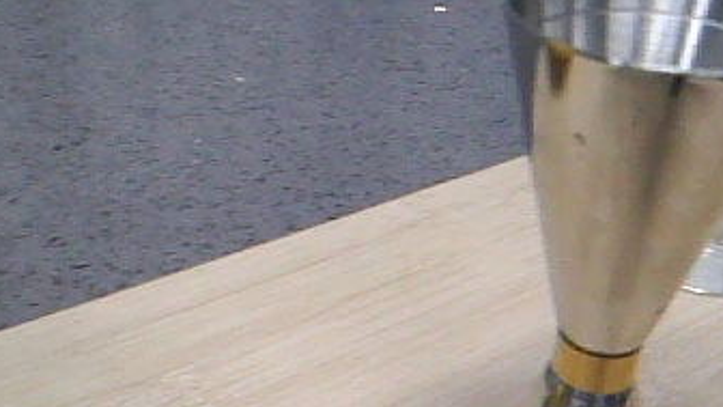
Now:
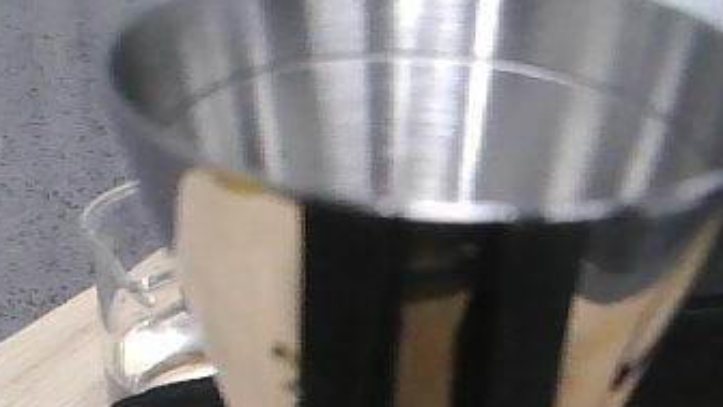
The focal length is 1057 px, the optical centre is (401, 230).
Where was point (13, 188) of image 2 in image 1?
hidden
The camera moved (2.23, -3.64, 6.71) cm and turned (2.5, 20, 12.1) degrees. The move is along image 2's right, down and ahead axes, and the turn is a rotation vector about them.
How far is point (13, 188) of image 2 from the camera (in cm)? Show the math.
In image 1: hidden, so can't triangulate
Estimated depth: about 40.4 cm
